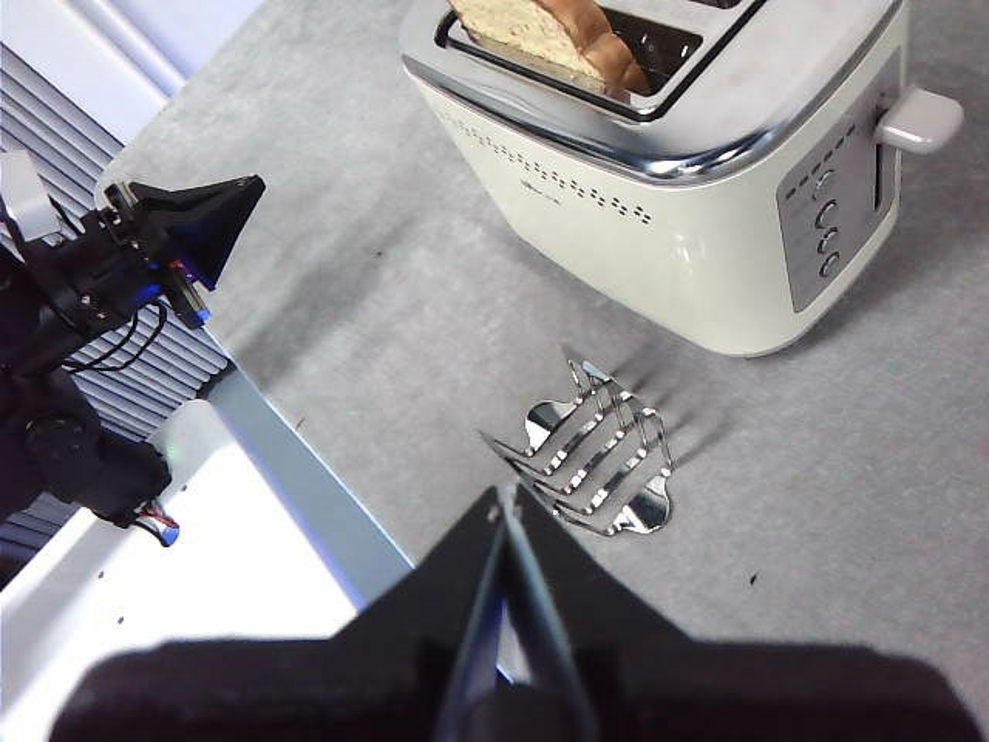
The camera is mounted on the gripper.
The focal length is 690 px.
Operator: What planar nudge makes the fingers point straight at the bread located at [541, 33]? [m] Digits only. Count right and up as positive.
Robot: (0.015, 0.099)
Operator: left or right for the rack located at [595, 456]
Robot: right
Operator: Forward distance along the gripper's axis, fingertips to the bread located at [541, 33]? [m] Digits only.
Robot: 0.249
Operator: From the fingertips, how far forward (along the gripper axis) is the rack located at [595, 456]? [m] Digits only.
Robot: 0.275
